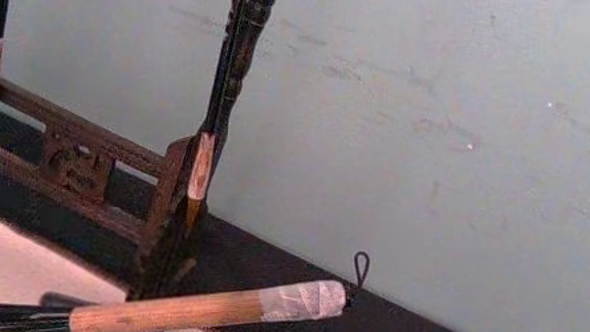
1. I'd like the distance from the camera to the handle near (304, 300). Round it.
8in
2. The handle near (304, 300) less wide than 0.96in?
Yes
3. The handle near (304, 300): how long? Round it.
4in
